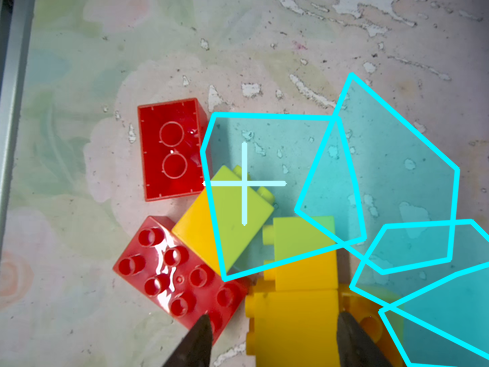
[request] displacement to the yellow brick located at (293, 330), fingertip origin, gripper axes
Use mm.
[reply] right 11 millimetres, then down 13 millimetres, then forward 6 millimetres
